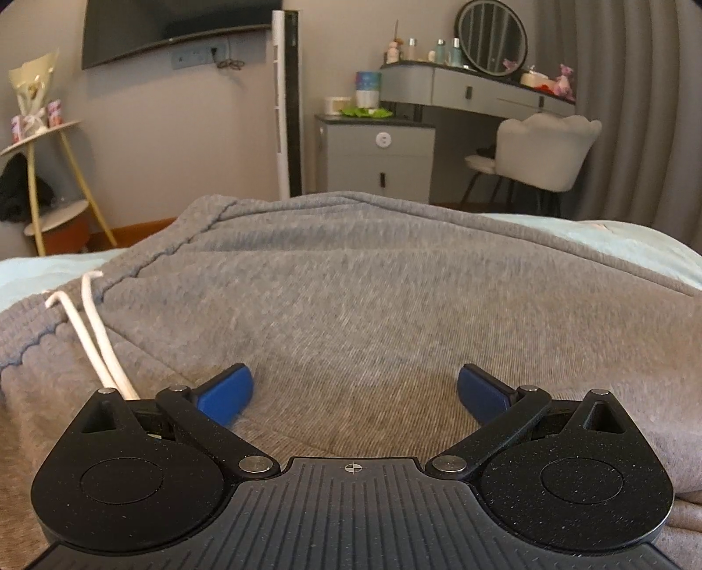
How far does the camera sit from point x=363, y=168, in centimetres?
114.5 centimetres
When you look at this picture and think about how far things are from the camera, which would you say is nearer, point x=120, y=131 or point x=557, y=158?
point x=557, y=158
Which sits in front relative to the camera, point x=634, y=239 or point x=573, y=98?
point x=634, y=239
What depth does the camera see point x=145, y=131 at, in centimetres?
123.1 centimetres
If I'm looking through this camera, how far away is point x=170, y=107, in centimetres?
120.1 centimetres
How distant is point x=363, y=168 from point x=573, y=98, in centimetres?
116.0 centimetres
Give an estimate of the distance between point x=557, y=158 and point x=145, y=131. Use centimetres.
182.9 centimetres
